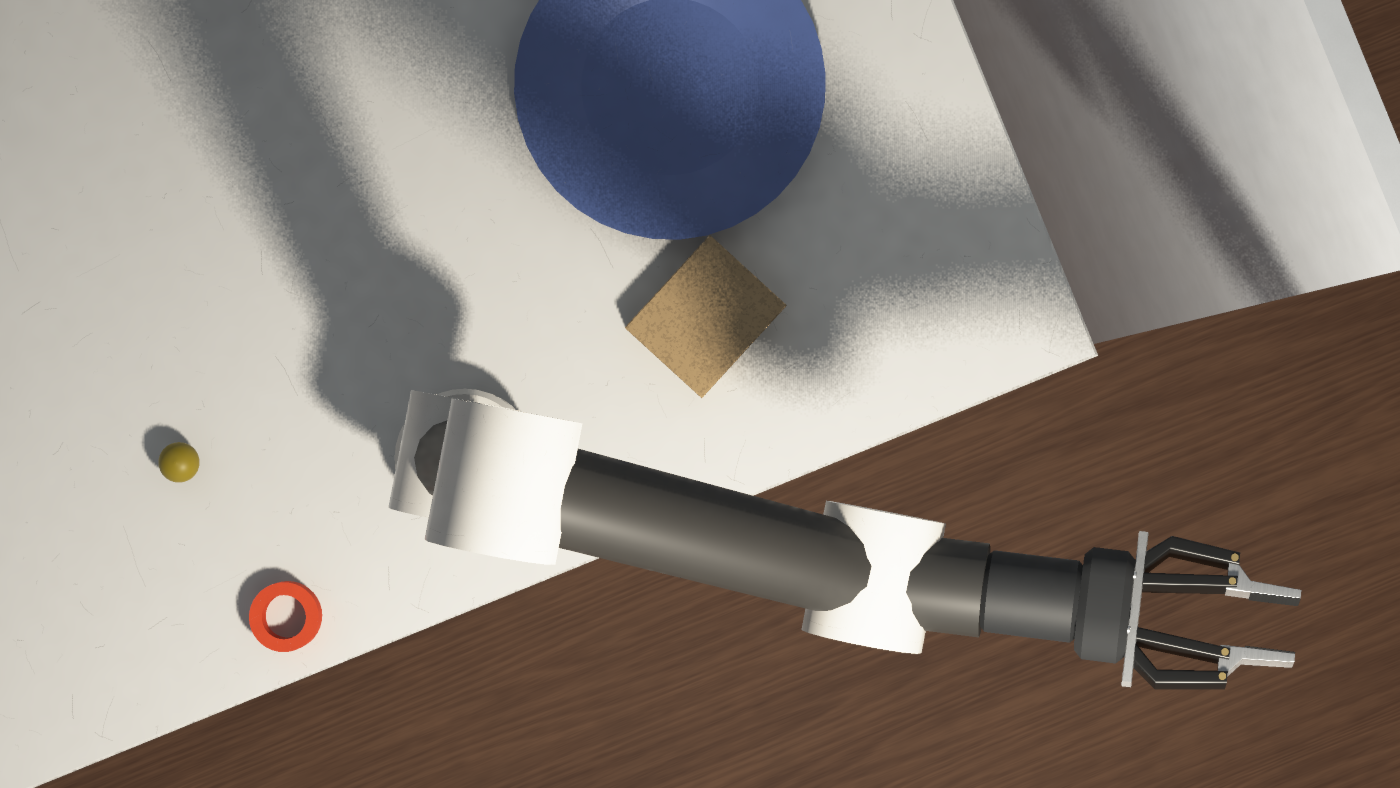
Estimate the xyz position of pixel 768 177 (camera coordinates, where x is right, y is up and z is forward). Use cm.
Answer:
(5.0, 15.8, 199.6)

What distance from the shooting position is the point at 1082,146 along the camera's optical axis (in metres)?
2.48

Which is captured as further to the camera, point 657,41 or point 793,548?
point 657,41

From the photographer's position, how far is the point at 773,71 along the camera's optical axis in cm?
200.4

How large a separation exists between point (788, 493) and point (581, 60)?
101.8 centimetres

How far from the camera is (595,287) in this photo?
200.9 centimetres

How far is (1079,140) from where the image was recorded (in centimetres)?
248.2

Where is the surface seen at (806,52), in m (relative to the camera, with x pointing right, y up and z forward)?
(0.078, 0.249, 1.996)

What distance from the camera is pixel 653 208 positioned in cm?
199.7

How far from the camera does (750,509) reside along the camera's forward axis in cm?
164.7

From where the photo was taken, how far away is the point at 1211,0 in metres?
1.81

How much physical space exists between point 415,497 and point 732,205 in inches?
12.97

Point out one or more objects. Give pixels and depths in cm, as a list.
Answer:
- box (705, 316): 198.1 cm

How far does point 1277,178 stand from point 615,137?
485 millimetres

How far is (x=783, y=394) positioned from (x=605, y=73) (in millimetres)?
269

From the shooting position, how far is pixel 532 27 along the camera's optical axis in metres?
1.99

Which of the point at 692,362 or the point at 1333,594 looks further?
the point at 1333,594
